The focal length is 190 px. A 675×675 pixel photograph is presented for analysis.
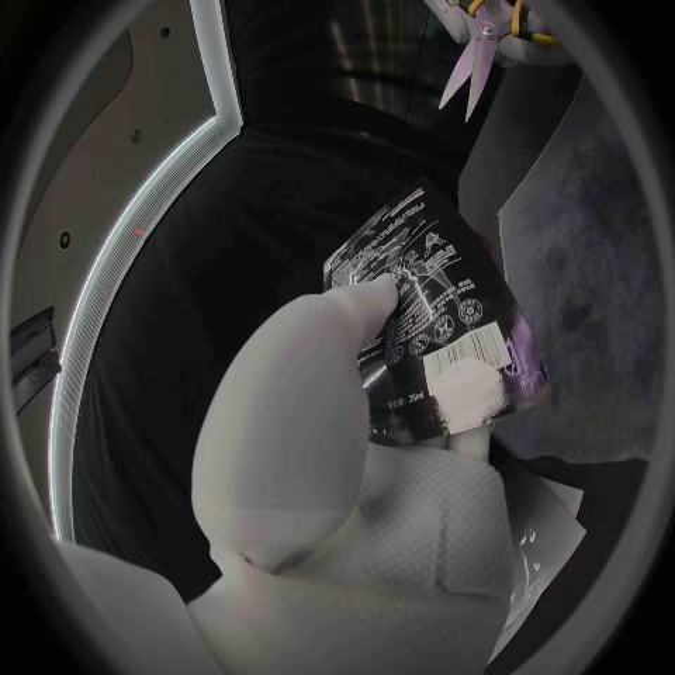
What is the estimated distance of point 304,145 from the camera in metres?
0.997

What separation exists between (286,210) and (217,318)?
0.525m

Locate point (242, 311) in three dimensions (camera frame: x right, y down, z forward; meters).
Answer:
(-0.381, -0.086, 0.700)

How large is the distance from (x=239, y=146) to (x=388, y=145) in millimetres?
1072

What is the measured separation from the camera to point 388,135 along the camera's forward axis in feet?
2.943

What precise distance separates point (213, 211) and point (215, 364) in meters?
0.734

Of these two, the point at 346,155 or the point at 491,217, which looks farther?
the point at 346,155

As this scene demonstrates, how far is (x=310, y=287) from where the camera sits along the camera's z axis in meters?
0.727

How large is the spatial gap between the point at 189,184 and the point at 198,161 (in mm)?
156

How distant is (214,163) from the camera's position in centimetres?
98.9

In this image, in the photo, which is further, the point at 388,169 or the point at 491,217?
the point at 388,169

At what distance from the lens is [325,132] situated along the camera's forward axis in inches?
39.37

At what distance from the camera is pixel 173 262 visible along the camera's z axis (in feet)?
2.500

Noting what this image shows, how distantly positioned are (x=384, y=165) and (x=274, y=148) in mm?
741

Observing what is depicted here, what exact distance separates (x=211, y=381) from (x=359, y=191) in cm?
97.5

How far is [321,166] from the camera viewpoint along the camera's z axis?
92.8 cm

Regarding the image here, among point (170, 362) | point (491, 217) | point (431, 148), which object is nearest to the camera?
point (491, 217)

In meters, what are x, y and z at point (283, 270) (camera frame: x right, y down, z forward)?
(-0.226, -0.224, 0.747)

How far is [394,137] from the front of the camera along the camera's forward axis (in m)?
0.888

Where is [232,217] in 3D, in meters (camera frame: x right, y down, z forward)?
(-0.555, -0.511, 0.836)

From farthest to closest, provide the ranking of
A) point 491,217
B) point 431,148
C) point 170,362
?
point 431,148, point 170,362, point 491,217

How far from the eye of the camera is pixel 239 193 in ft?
2.908
